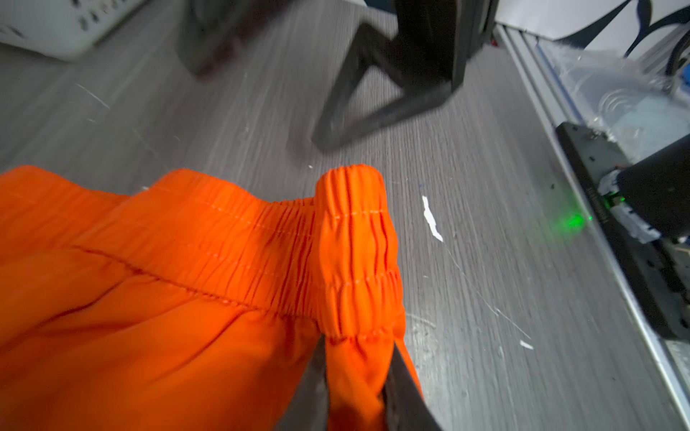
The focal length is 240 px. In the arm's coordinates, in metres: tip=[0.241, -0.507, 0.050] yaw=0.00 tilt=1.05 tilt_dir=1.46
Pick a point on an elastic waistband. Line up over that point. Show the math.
Elastic waistband: pixel (350, 239)
Where the gripper would land: (350, 345)
Gap right in the picture ≈ -0.006 m
Gap up in the picture ≈ 0.027 m
Picture right, in the arm's axes = (cos(yaw), sin(yaw)) = (cos(0.00), sin(0.00)) = (1.000, 0.000)
Picture up, in the arm's axes = (-sin(yaw), cos(yaw)) = (0.000, 1.000)
Move = gap right * picture right + gap up * picture up = -0.006 * (1.000, 0.000) + 0.027 * (0.000, 1.000) = (-0.006, 0.027) m
Target = tip + move = (0.241, -0.507) + (-0.006, 0.027) = (0.235, -0.480) m
Length of the move = sqrt((-0.006)^2 + 0.027^2) = 0.028 m
Lined up before the move (within 0.02 m)? 0.028 >= 0.02, so no
